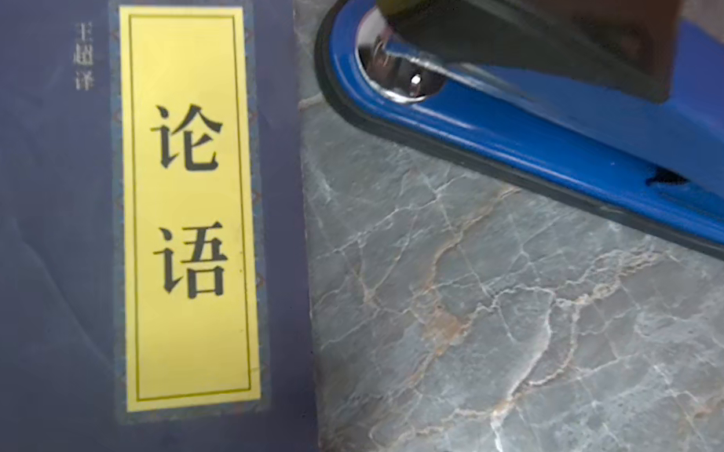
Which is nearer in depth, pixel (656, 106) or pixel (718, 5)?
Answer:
pixel (656, 106)
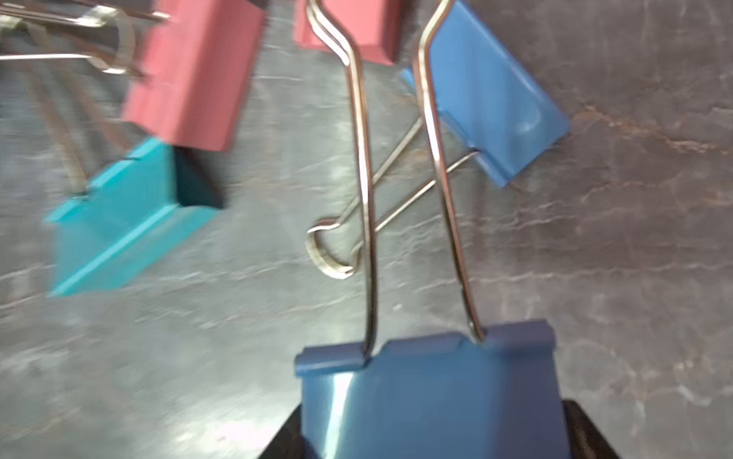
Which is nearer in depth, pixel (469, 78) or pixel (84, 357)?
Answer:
pixel (469, 78)
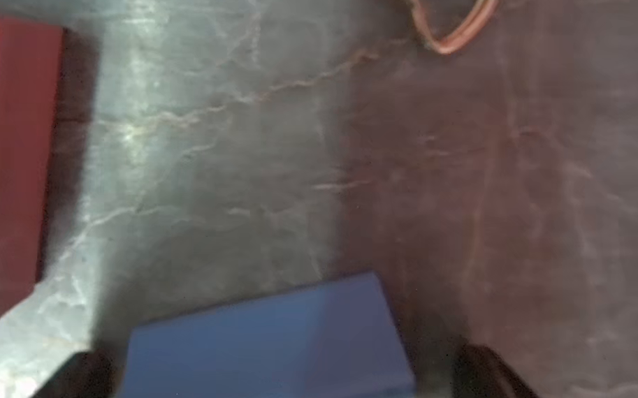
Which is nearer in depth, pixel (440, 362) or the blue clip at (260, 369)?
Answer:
blue clip at (260, 369)
